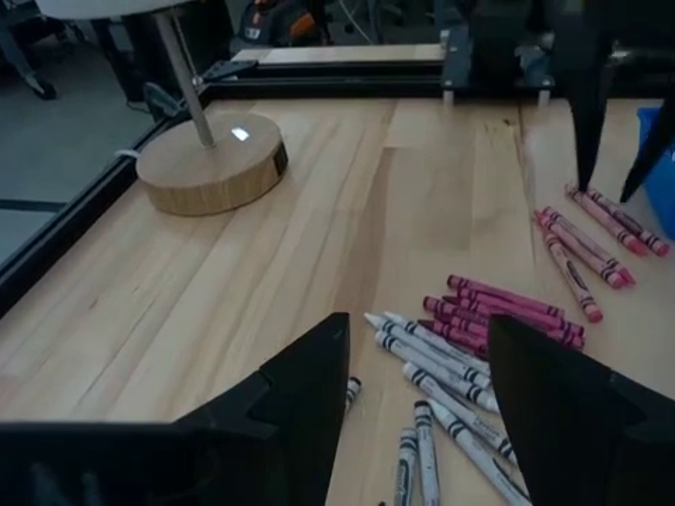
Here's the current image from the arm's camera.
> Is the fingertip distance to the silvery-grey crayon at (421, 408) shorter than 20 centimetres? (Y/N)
Y
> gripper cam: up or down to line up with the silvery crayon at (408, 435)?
down
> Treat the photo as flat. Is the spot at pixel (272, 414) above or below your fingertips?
below
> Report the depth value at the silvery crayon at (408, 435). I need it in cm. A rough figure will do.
24 centimetres
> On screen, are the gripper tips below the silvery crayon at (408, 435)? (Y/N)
N
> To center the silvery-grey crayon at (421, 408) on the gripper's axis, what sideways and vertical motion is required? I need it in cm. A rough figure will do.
right 1 centimetre, down 11 centimetres
